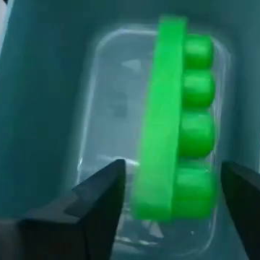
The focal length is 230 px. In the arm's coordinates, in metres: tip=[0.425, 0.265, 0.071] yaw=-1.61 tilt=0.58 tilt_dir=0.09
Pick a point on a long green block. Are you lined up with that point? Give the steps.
Long green block: at (174, 130)
Going straight down, the gripper lands at: (175, 173)
Error right in the image ≈ -0.001 m
Error up in the image ≈ 0.020 m
Image right, in the arm's axes = (cos(yaw), sin(yaw)) = (cos(-1.61), sin(-1.61)) = (-0.039, -0.999)
Image up, in the arm's axes = (-sin(yaw), cos(yaw)) = (0.999, -0.039)
Move = error right × image right + error up × image up = -0.001 × (-0.039, -0.999) + 0.020 × (0.999, -0.039) = (0.020, 0.000) m
Goal = tip + move = (0.425, 0.265) + (0.020, 0.000) = (0.445, 0.265) m
Length of the move = √(0.020² + 0.000²) = 0.02000 m
Lined up (within 0.02 m)? 0.02000 ≥ 0.02, so no
